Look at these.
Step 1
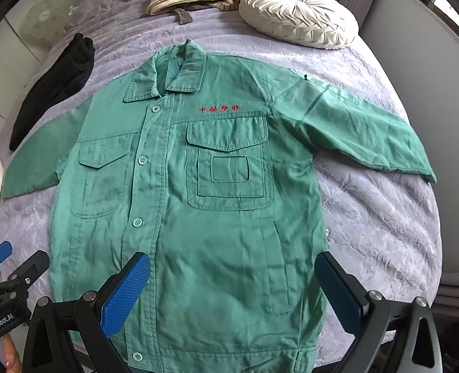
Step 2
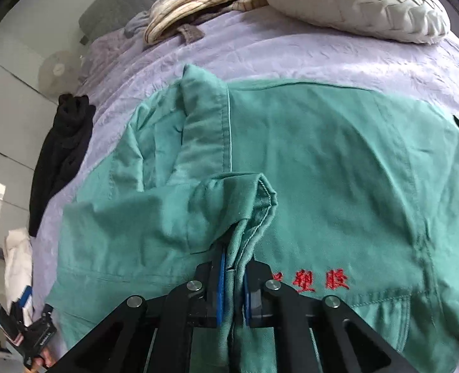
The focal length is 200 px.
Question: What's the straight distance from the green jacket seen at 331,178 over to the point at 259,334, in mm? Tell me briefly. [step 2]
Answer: Looks like 104 mm.

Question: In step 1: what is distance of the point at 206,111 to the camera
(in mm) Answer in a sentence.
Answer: The depth is 322 mm.

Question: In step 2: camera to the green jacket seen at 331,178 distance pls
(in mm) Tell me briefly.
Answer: Looks like 108 mm.

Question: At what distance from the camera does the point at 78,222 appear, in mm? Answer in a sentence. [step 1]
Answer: Its depth is about 288 mm.

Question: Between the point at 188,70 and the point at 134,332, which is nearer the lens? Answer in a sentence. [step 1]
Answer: The nearer one is the point at 134,332.

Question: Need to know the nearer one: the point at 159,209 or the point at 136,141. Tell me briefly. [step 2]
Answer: Going with the point at 159,209.

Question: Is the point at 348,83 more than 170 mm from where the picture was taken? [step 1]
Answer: yes

